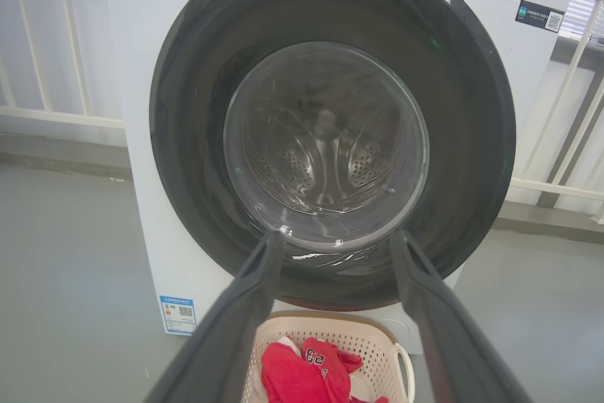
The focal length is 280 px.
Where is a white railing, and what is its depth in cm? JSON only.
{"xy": [83, 119], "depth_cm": 121.6}
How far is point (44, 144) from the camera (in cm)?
131.1
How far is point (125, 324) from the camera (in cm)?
64.4
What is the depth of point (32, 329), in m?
0.590
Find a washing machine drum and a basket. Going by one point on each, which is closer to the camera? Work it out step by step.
Washing machine drum: pixel (332, 112), depth: about 44.1 cm
Basket: pixel (360, 337), depth: about 58.8 cm
Comparison: 44.1 < 58.8
Closer: washing machine drum
